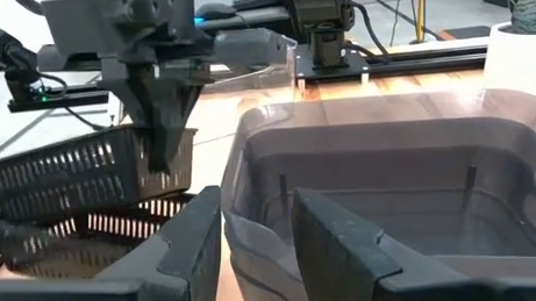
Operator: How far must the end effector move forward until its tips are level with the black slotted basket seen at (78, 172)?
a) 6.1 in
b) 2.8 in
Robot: a) 6.1 in
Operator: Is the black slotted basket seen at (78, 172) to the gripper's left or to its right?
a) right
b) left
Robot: b) left
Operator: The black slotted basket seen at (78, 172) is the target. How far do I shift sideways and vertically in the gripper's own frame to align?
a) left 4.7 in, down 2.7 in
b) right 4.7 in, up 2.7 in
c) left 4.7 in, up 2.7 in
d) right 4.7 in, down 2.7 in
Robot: a) left 4.7 in, down 2.7 in
